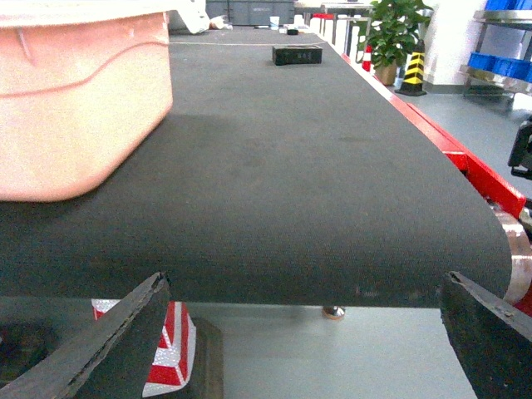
Q1. how much do we translate the arm in the plane perpendicular to the gripper's axis to target the box at (x=86, y=86)
I need it in inches. Round it. Answer in JSON. Count left and up as positive.
A1. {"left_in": 6, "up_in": 1}

Q2. Along the approach vector, what's the offset from the TCP to the box at (x=86, y=86)? I need it in inches. Round it. Answer in JSON.
A2. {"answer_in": 7}

